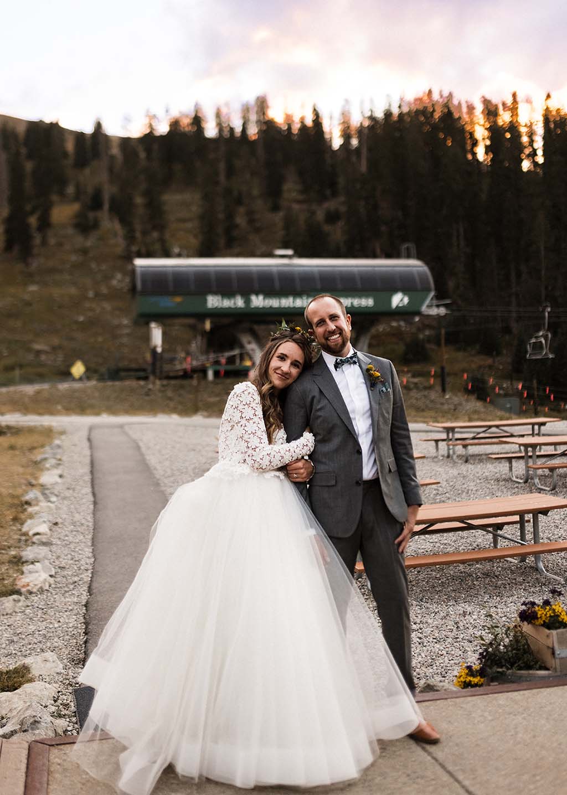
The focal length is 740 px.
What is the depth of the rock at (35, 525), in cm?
960.9
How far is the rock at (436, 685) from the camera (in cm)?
429.7
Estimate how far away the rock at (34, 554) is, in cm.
806.2
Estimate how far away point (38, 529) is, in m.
9.21
